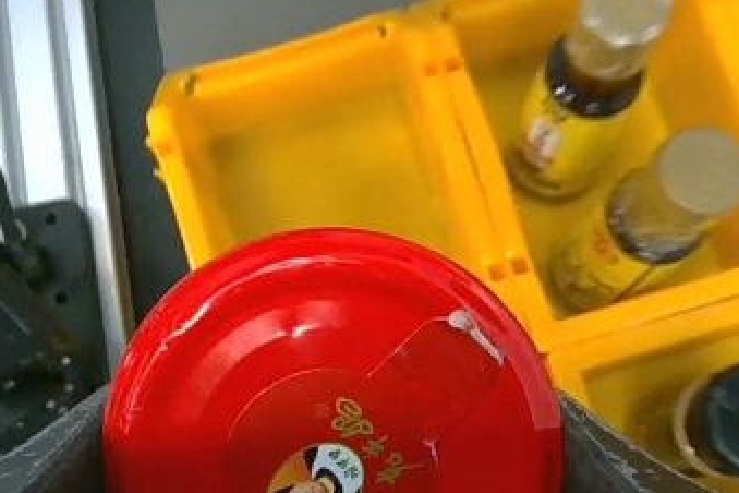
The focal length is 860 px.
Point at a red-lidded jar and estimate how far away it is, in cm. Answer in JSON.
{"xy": [332, 437], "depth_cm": 11.4}
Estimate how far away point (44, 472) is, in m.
0.102
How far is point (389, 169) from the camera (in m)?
0.418
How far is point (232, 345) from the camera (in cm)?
11.4
